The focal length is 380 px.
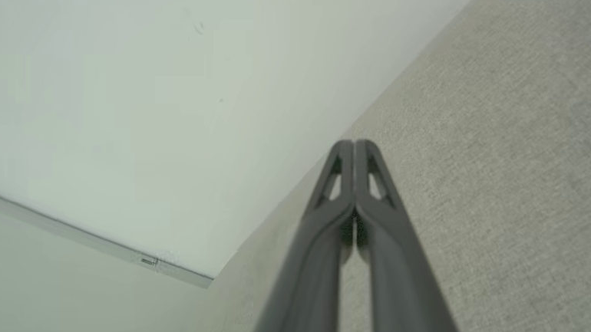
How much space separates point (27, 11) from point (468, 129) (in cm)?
73.7

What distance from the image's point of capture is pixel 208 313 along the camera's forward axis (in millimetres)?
647

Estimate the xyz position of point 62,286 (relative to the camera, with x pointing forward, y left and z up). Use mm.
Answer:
(965, 533, -275)

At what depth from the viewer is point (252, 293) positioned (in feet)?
1.62

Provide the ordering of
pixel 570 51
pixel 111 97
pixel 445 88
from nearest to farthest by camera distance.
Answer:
pixel 570 51
pixel 445 88
pixel 111 97

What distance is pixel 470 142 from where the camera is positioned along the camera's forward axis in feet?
0.83

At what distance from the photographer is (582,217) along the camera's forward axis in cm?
16.2

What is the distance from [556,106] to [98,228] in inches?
41.44

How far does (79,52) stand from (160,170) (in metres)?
0.28

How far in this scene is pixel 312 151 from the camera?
0.77 metres

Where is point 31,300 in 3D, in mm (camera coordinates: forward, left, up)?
(917, 572, -290)

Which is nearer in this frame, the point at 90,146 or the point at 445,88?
the point at 445,88

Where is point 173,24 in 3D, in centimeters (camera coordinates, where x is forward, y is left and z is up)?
(63.3, 20.1, 23.6)

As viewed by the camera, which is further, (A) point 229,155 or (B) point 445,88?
(A) point 229,155

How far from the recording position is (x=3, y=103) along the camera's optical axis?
2.624ft

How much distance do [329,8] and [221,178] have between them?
1.447 feet

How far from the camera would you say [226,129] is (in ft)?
2.49

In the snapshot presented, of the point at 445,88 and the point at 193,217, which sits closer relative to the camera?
the point at 445,88

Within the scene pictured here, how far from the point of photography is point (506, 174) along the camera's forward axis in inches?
8.34

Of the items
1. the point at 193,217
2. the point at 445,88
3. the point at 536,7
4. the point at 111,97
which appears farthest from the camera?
the point at 193,217

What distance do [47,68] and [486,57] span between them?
758 mm

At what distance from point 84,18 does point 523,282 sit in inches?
28.77

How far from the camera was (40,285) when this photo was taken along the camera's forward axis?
943mm
